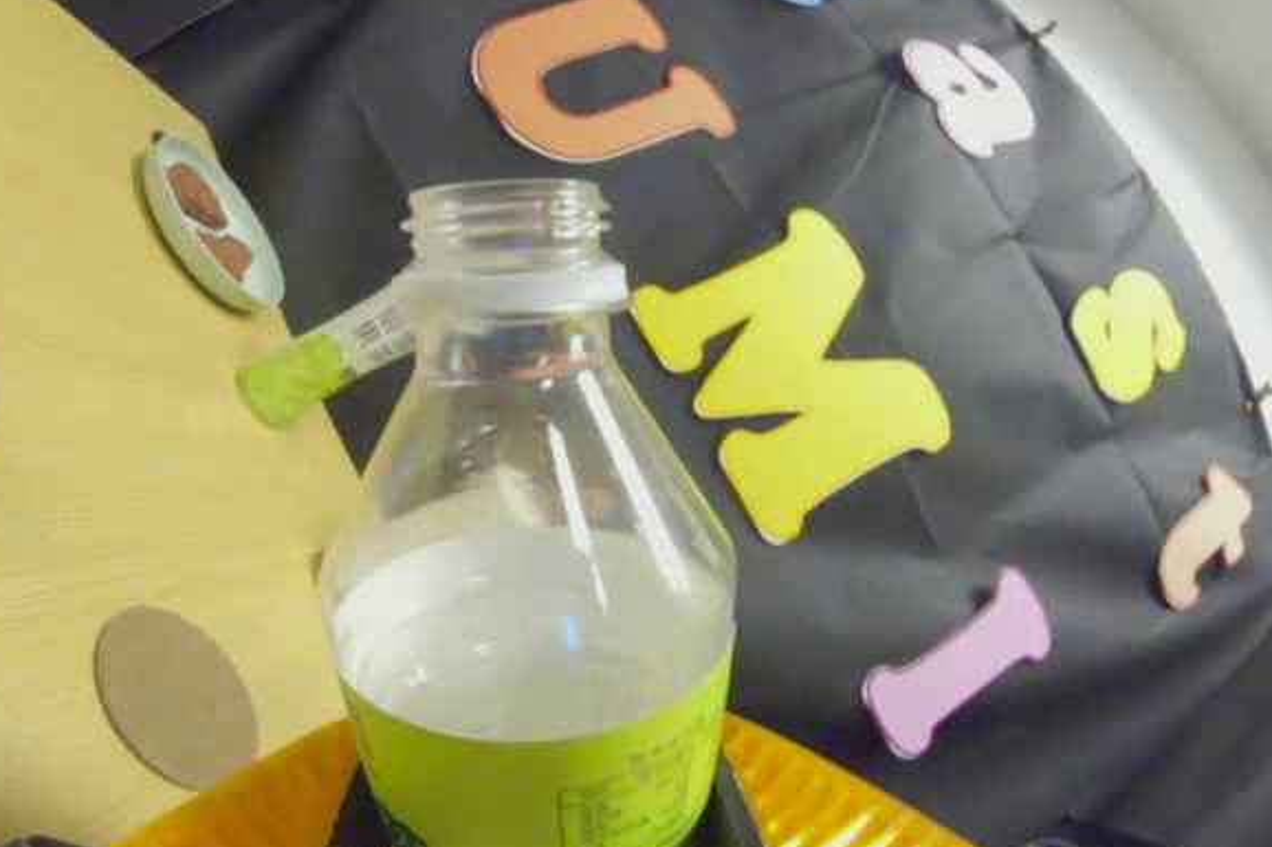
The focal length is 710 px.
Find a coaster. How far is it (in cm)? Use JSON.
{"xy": [174, 700], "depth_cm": 28.2}
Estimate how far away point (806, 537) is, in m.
0.763
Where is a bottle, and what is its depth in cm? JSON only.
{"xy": [527, 573], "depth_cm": 9.4}
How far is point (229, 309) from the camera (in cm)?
66.8
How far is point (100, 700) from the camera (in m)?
0.232
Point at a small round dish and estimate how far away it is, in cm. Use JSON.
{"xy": [205, 216], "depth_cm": 61.7}
